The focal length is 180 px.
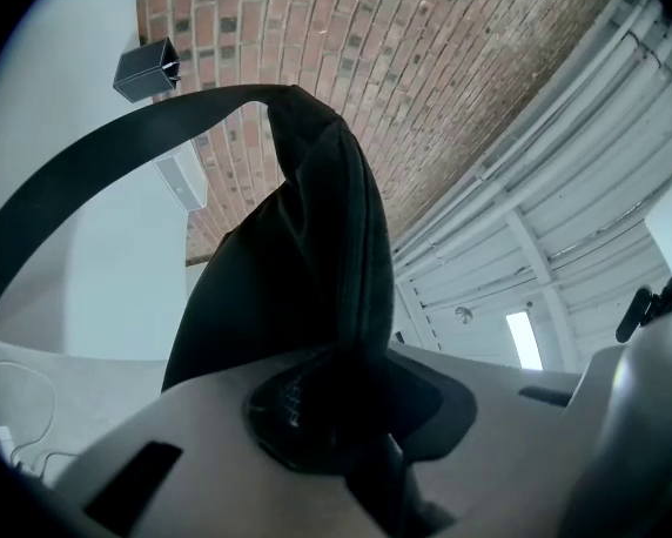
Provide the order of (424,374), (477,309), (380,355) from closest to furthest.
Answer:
(424,374), (380,355), (477,309)

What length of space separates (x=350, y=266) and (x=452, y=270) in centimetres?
232.2

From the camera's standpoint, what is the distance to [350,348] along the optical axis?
0.314ft

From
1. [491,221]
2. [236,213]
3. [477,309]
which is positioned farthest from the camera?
[477,309]

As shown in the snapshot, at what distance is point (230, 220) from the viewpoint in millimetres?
889

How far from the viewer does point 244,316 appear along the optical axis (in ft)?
0.381

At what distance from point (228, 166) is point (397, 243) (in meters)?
2.080

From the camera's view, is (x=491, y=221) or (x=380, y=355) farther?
(x=491, y=221)

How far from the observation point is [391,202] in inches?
49.76

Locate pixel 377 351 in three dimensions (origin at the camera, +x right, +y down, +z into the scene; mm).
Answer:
(22, 46, 92)

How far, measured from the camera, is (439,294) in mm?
2225

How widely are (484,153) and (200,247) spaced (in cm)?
212.1

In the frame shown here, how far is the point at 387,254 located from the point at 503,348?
244.8 cm

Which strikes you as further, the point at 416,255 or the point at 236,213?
the point at 416,255

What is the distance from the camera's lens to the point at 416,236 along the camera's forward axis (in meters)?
1.851

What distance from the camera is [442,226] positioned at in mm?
1477

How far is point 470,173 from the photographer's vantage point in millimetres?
1093

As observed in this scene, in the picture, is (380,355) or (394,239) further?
(394,239)

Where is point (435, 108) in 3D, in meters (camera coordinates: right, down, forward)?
(0.440, -0.728, 0.549)

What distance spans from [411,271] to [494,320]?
1.124m

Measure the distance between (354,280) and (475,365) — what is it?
7.1 centimetres

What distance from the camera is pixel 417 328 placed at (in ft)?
8.344

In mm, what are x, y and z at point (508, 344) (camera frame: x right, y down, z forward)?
(1849, 881, 1375)
